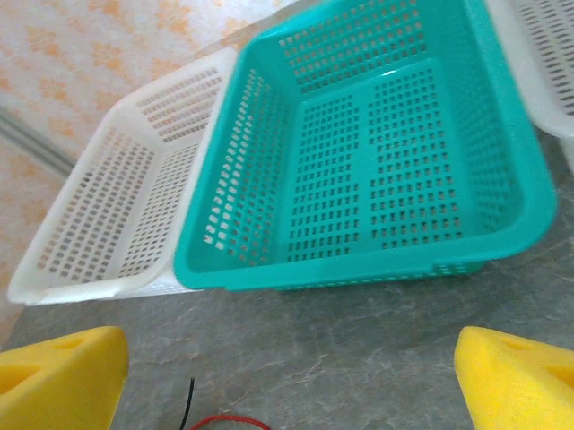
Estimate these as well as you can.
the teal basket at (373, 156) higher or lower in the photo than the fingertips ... higher
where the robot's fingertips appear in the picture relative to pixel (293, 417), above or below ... above
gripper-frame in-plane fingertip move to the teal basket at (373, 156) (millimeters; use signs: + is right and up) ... [90, -40]
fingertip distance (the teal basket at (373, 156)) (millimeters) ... 317
